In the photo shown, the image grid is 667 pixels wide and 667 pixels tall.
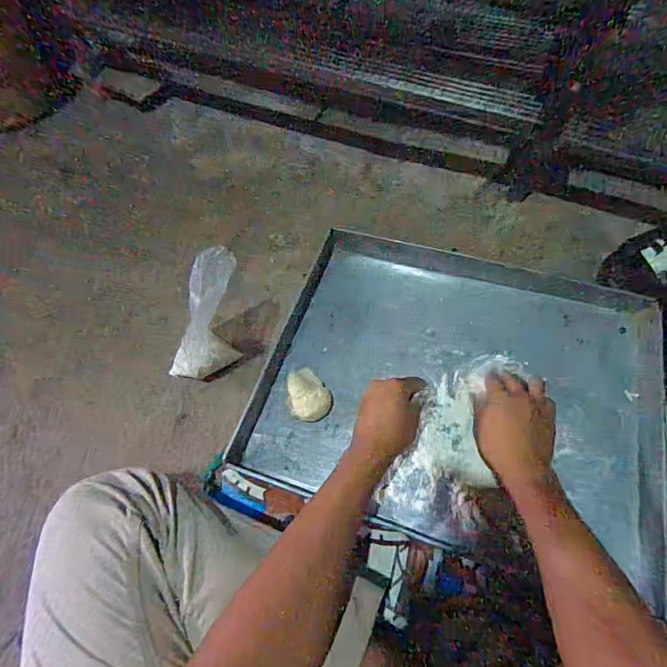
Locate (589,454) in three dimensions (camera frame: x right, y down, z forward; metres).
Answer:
(0.338, 0.160, 0.558)

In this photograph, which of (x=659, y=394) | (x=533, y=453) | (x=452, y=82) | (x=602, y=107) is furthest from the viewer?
(x=452, y=82)

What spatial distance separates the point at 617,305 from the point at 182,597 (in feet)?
2.204

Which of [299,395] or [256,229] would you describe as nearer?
[299,395]

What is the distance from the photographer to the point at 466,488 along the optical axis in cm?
54.2

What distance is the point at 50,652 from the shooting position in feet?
1.148

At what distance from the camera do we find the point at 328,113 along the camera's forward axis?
74.1 centimetres

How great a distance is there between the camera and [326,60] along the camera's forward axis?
27.29 inches

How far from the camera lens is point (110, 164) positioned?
55.4cm

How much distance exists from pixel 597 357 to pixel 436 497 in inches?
12.20

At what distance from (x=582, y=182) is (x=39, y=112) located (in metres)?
0.771

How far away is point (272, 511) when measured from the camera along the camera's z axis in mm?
531

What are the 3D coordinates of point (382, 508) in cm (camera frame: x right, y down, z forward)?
(6.3, 22.1, 53.8)

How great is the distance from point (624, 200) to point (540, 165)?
144 millimetres

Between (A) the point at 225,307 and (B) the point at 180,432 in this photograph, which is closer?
(B) the point at 180,432

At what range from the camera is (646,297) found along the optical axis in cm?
61.6

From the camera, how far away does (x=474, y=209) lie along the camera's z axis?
0.789 meters

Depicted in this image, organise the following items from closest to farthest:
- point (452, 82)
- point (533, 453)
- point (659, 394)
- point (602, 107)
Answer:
point (533, 453), point (659, 394), point (602, 107), point (452, 82)

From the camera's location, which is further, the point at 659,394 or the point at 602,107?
the point at 602,107

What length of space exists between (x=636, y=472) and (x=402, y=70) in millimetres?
700

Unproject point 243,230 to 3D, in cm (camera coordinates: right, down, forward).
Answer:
(-15.7, -17.9, 73.1)

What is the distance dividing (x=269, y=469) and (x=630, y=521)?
0.447 metres

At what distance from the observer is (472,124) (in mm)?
739
